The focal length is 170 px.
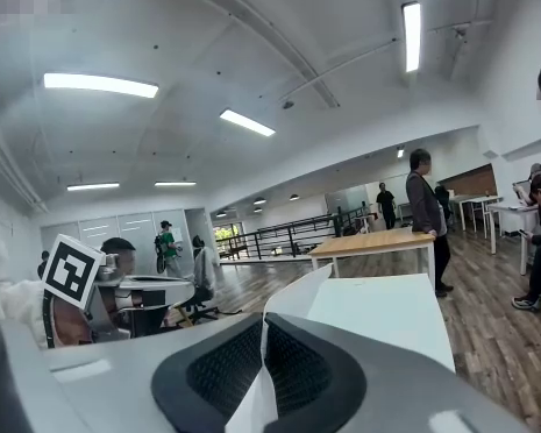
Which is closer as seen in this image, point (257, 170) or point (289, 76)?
point (289, 76)

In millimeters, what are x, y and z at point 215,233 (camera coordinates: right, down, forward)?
(-1664, 503, 5169)

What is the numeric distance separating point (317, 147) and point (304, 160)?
381 millimetres

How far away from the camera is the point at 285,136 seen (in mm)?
3842

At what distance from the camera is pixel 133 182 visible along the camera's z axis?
3956 millimetres

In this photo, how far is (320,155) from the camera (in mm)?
3441

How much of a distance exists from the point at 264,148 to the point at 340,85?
221.4cm

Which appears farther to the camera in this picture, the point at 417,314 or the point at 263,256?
the point at 263,256

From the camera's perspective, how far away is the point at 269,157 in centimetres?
416.2

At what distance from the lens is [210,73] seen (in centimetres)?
205.5

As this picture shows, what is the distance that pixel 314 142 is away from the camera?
3.48 metres

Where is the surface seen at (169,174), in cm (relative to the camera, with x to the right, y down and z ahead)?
(-288.5, -124.7, 456.7)

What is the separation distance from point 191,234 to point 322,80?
16.665 feet

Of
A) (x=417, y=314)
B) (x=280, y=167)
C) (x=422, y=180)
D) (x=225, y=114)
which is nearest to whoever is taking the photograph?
(x=417, y=314)

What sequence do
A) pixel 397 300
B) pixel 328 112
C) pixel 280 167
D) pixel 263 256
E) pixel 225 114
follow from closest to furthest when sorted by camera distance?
1. pixel 397 300
2. pixel 225 114
3. pixel 328 112
4. pixel 280 167
5. pixel 263 256

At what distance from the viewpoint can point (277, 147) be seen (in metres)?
4.00

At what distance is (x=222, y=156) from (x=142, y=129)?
2444 millimetres

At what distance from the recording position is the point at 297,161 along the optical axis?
12.347 feet

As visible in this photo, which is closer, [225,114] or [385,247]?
[385,247]

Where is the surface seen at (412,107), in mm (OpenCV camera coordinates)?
(2417, -1897, 2272)

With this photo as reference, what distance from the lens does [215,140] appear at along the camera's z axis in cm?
388.1

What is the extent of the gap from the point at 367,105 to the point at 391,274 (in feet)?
9.64

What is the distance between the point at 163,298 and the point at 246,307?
232.2 cm
